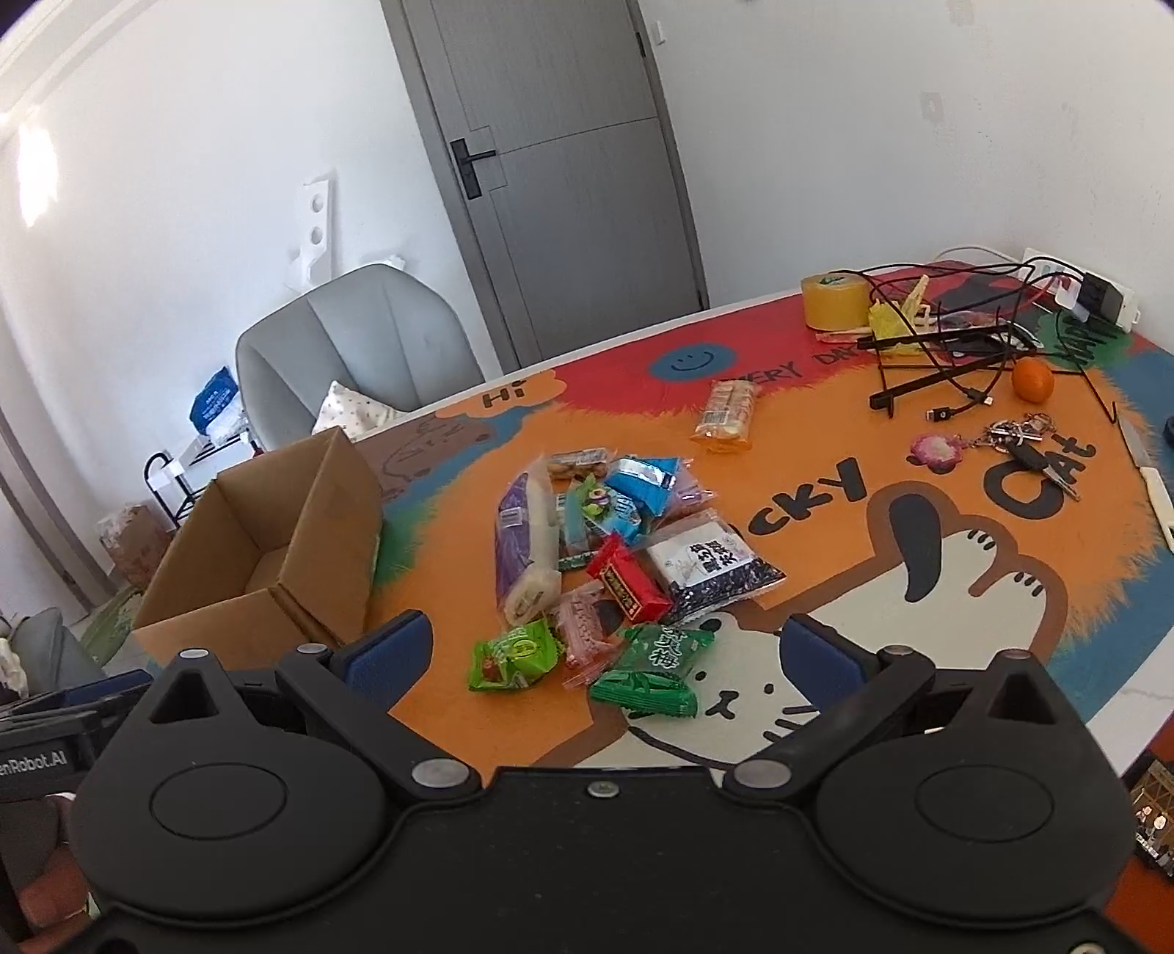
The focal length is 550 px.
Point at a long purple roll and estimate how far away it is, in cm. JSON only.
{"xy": [518, 544], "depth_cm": 34.6}
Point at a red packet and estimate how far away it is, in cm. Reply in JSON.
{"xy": [628, 577], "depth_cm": 31.8}
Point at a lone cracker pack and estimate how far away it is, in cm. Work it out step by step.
Pixel: (727, 415)
Edge pixels: (701, 412), (751, 417)
Span in the image = sqrt((751 - 701)^2 + (417 - 412)^2) = 50 px
True span ≈ 4.2 cm
Depth = focal length * true span / span in the image = 550 * 4.2 / 50 = 46.2 cm
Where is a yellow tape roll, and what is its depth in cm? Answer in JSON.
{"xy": [833, 301], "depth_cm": 54.4}
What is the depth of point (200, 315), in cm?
167.1
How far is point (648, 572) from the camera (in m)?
0.327
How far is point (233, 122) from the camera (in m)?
1.320
